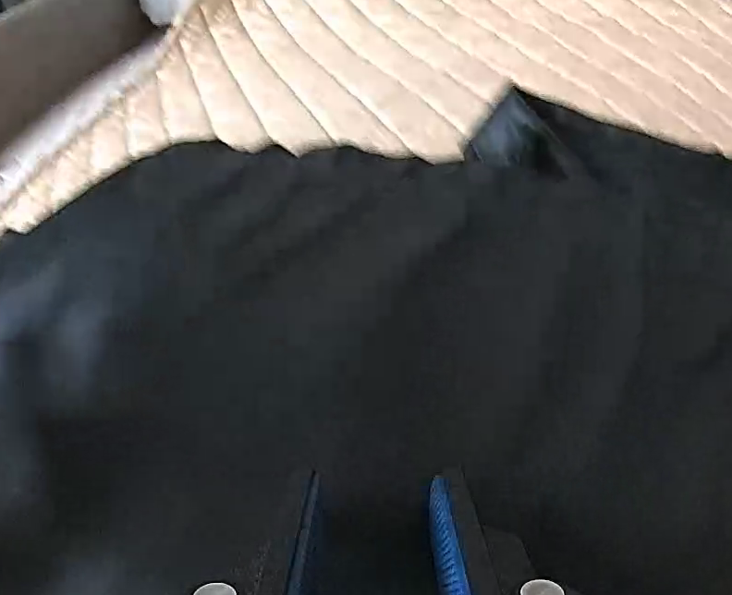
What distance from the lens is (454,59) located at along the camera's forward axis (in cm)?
36.8

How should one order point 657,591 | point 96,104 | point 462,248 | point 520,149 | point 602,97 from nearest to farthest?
point 657,591, point 462,248, point 520,149, point 602,97, point 96,104

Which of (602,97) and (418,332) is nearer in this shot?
(418,332)

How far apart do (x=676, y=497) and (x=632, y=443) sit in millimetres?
19

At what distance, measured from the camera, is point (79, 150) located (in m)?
0.383

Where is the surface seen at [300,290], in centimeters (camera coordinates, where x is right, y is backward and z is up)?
(-2.2, -19.0, 0.2)

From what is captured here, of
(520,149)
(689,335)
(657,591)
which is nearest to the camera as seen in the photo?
(657,591)

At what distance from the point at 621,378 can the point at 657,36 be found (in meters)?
0.321

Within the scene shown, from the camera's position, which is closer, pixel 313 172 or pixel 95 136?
pixel 313 172

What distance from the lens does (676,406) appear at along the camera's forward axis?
138mm

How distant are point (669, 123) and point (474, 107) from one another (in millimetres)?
118

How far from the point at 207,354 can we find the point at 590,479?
0.401ft

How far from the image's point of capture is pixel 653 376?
14.5 cm

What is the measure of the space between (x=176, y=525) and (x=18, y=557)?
0.060m

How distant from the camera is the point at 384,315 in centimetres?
17.6

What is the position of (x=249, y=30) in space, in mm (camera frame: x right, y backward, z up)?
(-105, -471, 243)

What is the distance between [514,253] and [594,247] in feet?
0.092

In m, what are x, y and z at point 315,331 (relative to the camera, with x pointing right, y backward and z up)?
(-0.016, -0.177, -0.010)

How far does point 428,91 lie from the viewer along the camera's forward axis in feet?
1.139

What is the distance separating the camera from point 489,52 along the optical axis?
36.7cm

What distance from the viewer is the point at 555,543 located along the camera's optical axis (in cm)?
12.1

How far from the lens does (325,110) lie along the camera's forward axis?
35.6 centimetres
